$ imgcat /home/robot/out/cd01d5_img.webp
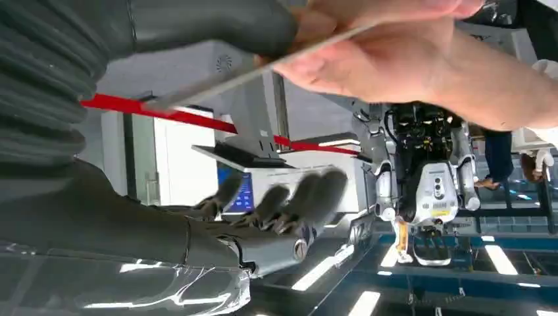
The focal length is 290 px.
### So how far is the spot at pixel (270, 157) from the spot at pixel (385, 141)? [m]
0.80

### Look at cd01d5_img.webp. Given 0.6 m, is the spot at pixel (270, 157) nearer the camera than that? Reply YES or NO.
NO.

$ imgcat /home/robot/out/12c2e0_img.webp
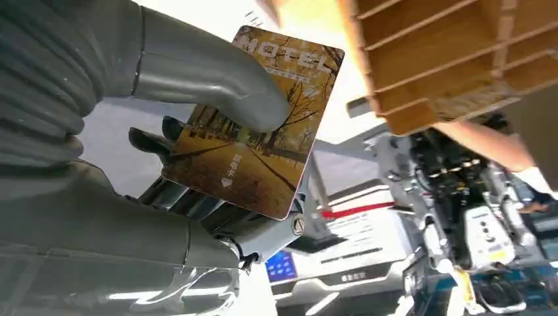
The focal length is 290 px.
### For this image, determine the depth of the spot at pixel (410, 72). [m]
0.24

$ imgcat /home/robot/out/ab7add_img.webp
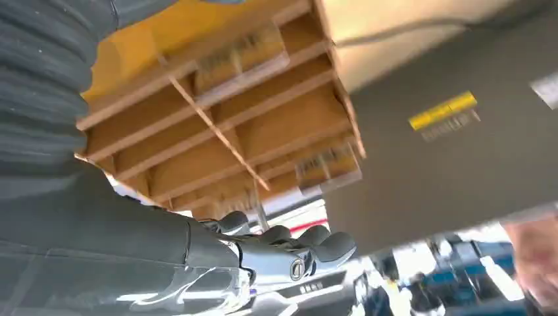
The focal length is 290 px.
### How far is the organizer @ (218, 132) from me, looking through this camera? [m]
0.22

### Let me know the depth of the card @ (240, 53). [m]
0.16

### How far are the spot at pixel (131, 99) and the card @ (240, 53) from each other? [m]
0.08

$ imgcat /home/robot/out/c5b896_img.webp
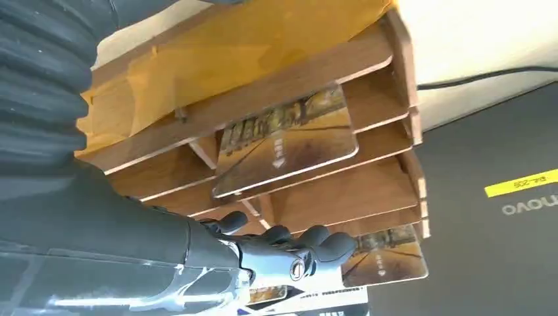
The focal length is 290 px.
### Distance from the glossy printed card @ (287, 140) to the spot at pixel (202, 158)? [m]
0.05

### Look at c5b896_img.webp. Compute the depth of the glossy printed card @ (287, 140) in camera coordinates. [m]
0.10

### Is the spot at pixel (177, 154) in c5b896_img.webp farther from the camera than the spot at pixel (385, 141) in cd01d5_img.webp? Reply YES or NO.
NO.

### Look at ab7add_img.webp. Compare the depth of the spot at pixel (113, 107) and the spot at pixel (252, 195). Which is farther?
spot at pixel (252, 195)

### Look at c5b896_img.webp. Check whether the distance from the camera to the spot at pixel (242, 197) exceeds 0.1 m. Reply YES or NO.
YES.

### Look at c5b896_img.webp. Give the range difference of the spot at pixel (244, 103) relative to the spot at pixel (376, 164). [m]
-0.06

